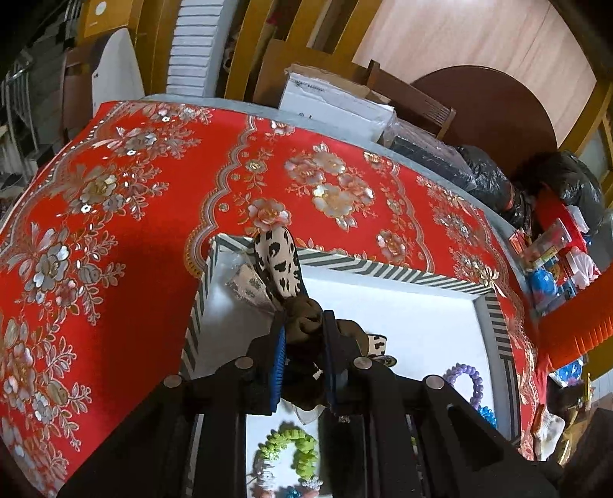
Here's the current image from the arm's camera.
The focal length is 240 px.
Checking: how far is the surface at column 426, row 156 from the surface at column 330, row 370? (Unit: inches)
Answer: 23.4
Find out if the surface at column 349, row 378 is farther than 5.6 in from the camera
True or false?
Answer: False
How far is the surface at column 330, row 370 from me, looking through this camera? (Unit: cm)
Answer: 7.8
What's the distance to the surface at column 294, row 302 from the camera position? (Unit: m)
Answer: 0.123
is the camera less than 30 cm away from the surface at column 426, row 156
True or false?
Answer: False
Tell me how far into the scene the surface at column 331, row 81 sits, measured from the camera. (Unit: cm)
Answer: 53.8
